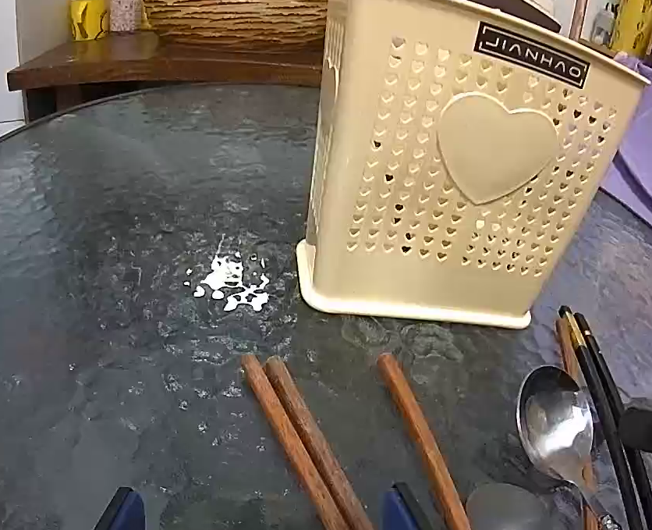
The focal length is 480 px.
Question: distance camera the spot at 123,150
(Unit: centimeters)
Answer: around 37.9 cm

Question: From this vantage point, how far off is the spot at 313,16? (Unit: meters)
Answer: around 0.766 m

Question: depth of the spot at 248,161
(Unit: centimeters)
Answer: around 38.1 cm

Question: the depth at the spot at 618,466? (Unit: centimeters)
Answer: around 18.1 cm

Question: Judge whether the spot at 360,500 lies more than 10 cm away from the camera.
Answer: yes

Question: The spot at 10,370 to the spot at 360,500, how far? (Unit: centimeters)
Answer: around 15.8 cm

